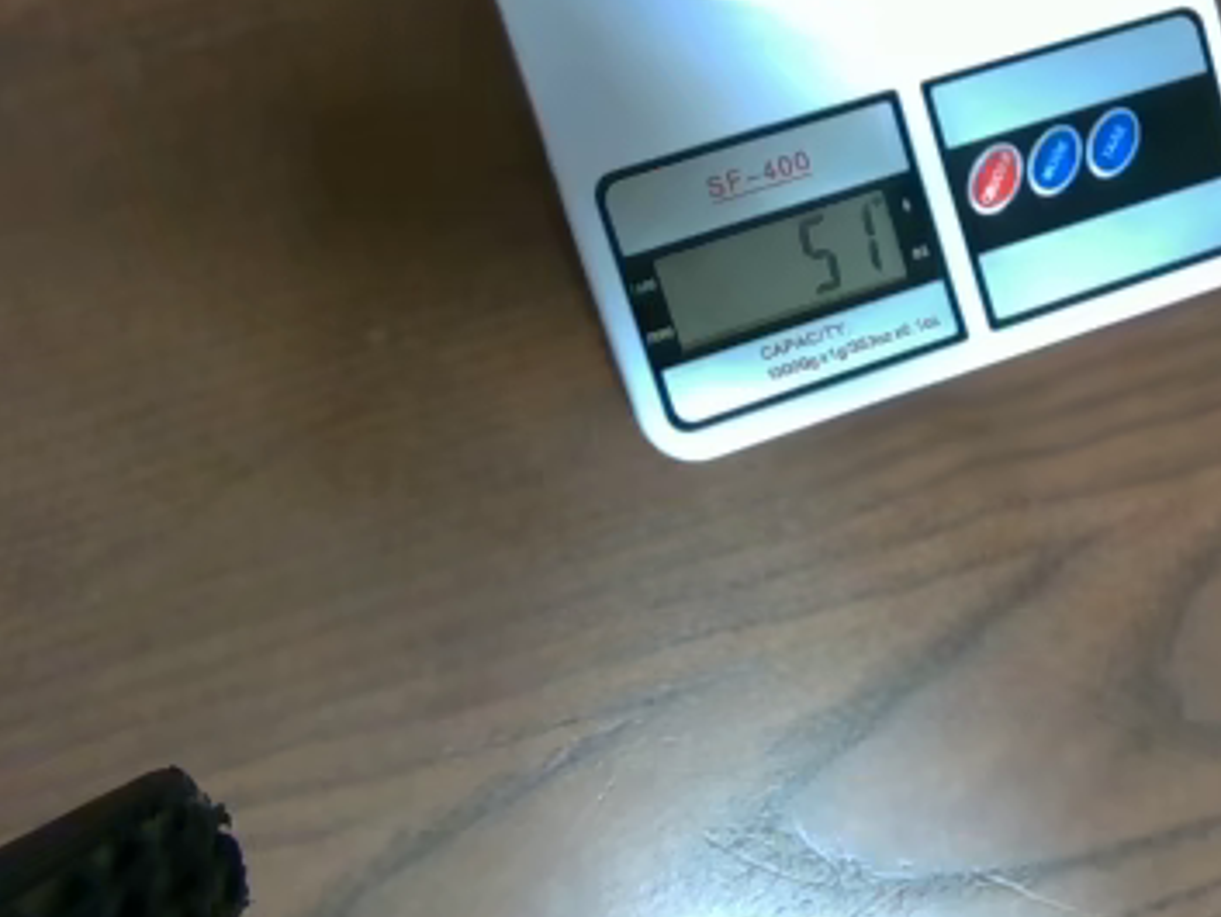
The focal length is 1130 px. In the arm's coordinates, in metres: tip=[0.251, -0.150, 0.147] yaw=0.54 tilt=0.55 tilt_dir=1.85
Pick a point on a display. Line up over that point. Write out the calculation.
Display: pixel (814, 261)
Where the gripper would land: (656, 660)
Gap right in the picture ≈ 0.031 m
Gap up in the picture ≈ 0.085 m
Picture right, in the arm's axes = (cos(yaw), sin(yaw)) = (cos(0.54), sin(0.54)) = (0.858, 0.514)
Picture up, in the arm's axes = (-sin(yaw), cos(yaw)) = (-0.514, 0.858)
Move = gap right · picture right + gap up · picture up = 0.031 · (0.858, 0.514) + 0.085 · (-0.514, 0.858) = (-0.017, 0.089) m
New position = tip + move = (0.251, -0.150) + (-0.017, 0.089) = (0.234, -0.061) m
Distance to move = √((-0.017)² + 0.089²) = 0.091 m
Already lined up (within 0.02 m)? 0.091 ≥ 0.02, so no
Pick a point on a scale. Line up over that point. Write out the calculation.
Scale: pixel (876, 60)
Where the gripper would land: (656, 660)
Gap right in the picture ≈ 0.042 m
Gap up in the picture ≈ 0.127 m
Picture right, in the arm's axes = (cos(yaw), sin(yaw)) = (cos(0.54), sin(0.54)) = (0.858, 0.514)
Picture up, in the arm's axes = (-sin(yaw), cos(yaw)) = (-0.514, 0.858)
Move = gap right · picture right + gap up · picture up = 0.042 · (0.858, 0.514) + 0.127 · (-0.514, 0.858) = (-0.029, 0.131) m
New position = tip + move = (0.251, -0.150) + (-0.029, 0.131) = (0.222, -0.019) m
Distance to move = √((-0.029)² + 0.131²) = 0.134 m
Already lined up (within 0.02 m)? 0.134 ≥ 0.02, so no
